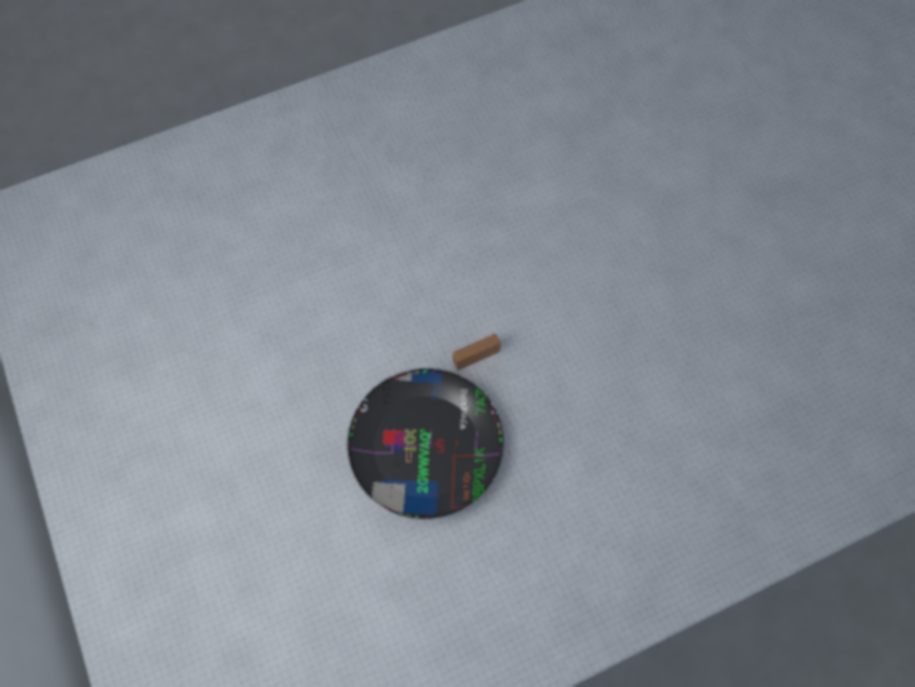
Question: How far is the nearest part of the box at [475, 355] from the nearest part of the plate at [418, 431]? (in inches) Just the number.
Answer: 0.5

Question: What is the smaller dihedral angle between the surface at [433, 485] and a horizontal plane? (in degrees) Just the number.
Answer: 0

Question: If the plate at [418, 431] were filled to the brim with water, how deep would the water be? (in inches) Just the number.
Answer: 0.9

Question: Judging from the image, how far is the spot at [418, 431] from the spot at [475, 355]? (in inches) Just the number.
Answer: 5.1

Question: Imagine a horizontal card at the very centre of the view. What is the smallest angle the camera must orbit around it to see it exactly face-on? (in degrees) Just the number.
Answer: 23

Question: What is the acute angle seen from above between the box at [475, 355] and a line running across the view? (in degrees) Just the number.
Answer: 25

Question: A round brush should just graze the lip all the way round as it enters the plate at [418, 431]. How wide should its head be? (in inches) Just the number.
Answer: 8.1

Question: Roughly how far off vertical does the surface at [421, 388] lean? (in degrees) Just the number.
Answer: 65

